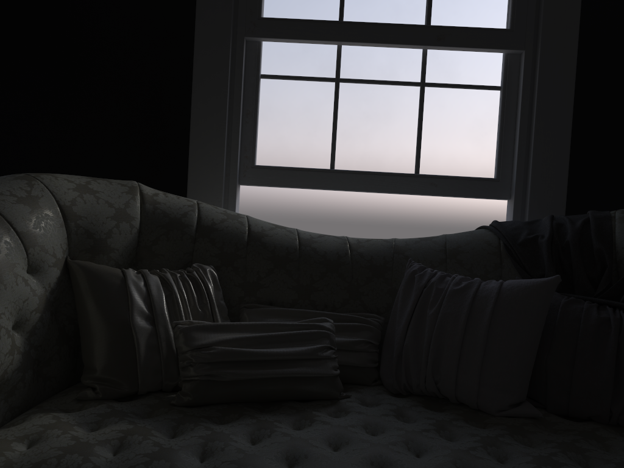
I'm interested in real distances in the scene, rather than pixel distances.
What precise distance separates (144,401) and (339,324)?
0.71m

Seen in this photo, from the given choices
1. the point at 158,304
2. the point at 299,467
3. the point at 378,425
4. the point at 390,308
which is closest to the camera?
the point at 299,467

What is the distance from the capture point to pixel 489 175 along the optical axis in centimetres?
272

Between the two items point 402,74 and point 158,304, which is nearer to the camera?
point 158,304

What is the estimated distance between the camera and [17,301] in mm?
1543

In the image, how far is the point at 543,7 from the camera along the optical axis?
2575 mm

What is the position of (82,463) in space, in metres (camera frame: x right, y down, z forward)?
(-0.52, 0.50, 1.22)

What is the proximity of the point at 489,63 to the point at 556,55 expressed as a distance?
0.31 metres

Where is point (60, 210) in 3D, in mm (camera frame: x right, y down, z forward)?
(-840, -114, 1805)

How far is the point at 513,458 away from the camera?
1.37 m

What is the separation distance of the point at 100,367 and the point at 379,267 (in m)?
1.07

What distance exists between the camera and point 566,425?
5.27 ft

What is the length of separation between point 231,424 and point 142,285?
0.59 metres

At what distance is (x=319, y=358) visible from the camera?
1.70 m

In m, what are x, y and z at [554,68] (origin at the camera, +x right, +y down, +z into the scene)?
(1.16, -0.84, 2.58)

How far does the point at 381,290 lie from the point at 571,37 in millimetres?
1591

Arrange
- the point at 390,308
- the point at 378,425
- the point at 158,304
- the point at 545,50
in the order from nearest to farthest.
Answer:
the point at 378,425 → the point at 158,304 → the point at 390,308 → the point at 545,50

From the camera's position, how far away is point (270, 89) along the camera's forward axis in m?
2.74

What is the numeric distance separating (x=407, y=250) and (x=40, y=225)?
1332mm

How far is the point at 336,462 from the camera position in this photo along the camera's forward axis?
127 cm

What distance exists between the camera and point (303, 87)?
2.73m

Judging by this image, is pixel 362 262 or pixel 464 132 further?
pixel 464 132

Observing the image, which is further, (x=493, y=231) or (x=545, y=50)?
(x=545, y=50)
